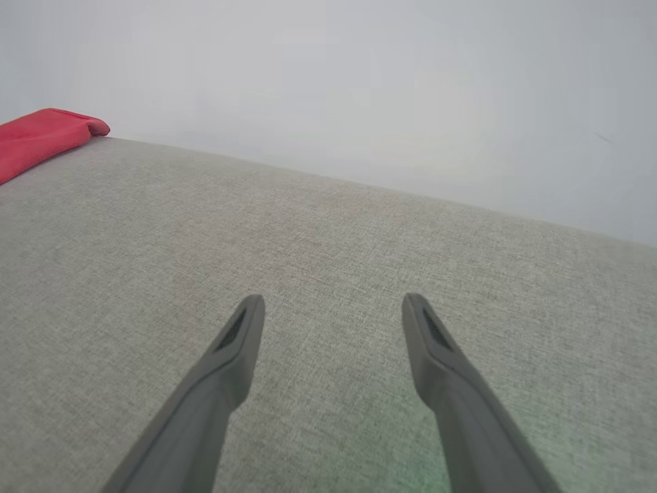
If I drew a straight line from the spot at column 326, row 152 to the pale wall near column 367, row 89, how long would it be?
About 101 mm
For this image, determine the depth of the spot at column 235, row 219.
About 238 mm
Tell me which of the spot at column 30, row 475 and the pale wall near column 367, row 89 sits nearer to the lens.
The spot at column 30, row 475
